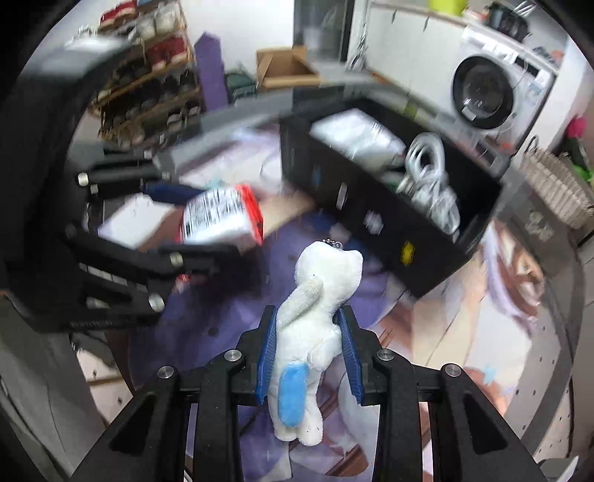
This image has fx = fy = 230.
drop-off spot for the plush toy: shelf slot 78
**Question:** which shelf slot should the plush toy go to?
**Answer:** slot 78

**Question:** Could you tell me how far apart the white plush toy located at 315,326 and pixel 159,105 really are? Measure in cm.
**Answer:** That's roughly 137.7 cm.

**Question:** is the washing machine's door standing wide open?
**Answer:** no, it's closed

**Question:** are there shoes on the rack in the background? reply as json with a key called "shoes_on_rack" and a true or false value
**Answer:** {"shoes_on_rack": true}

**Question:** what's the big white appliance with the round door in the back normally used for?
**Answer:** washing clothes

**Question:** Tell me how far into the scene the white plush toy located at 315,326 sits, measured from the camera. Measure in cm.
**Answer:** That's 10.5 cm.

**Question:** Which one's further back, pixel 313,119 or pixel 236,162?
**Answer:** Pixel 236,162 is further away.

